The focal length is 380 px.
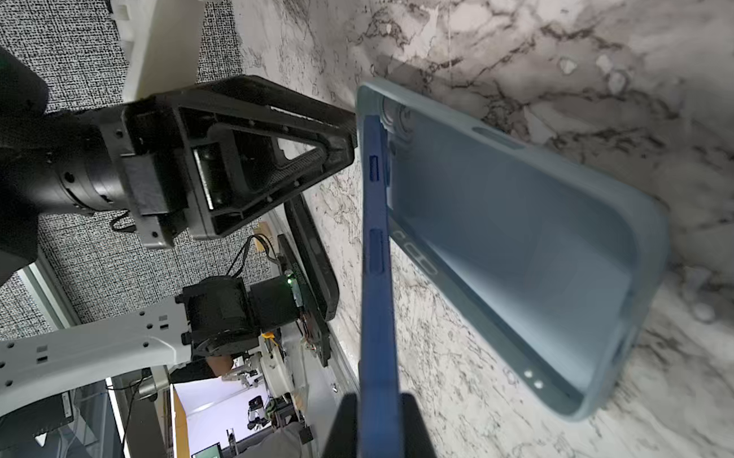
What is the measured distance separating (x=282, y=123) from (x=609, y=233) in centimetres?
14.4

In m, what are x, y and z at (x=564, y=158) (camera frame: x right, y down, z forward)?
(0.056, -0.019, 0.104)

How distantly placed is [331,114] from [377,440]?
171 mm

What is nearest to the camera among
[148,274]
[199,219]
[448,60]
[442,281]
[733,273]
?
[733,273]

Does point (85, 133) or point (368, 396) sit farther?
point (85, 133)

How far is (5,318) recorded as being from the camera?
0.687 metres

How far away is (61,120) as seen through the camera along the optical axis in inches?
8.00

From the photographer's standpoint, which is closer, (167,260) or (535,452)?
(535,452)

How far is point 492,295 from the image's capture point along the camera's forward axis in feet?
0.482

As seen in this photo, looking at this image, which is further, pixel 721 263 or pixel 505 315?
pixel 505 315

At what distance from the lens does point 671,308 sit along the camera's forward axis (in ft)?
0.290

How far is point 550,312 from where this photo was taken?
121 millimetres

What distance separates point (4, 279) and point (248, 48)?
379 millimetres

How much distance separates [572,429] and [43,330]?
90.3 centimetres

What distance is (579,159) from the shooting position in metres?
0.100

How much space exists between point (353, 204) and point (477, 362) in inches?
5.36

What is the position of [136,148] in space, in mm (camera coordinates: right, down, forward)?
(-100, -34, 168)

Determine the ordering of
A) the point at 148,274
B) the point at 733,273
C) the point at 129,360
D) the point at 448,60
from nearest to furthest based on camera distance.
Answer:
the point at 733,273
the point at 448,60
the point at 129,360
the point at 148,274

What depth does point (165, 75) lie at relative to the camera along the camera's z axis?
194mm

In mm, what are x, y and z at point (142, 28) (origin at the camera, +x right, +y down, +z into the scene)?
(-103, -87, 172)

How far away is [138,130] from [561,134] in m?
0.169

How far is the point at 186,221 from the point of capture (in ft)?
0.649

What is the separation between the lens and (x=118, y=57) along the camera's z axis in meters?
0.578
